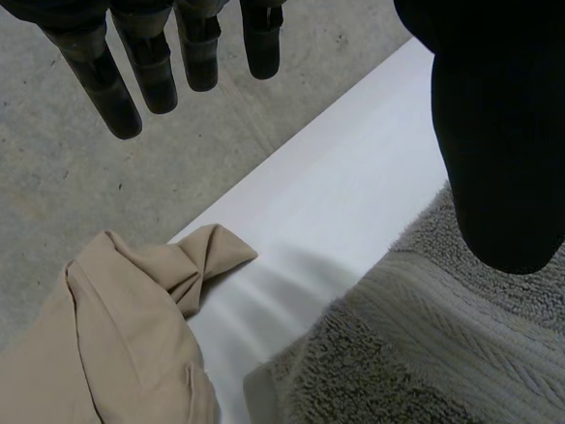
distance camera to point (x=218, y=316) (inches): 10.4
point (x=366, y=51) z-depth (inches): 25.9
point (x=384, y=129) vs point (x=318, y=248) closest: point (x=318, y=248)
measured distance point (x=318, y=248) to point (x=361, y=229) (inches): 1.3
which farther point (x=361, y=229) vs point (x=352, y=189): point (x=352, y=189)
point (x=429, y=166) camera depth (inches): 10.7
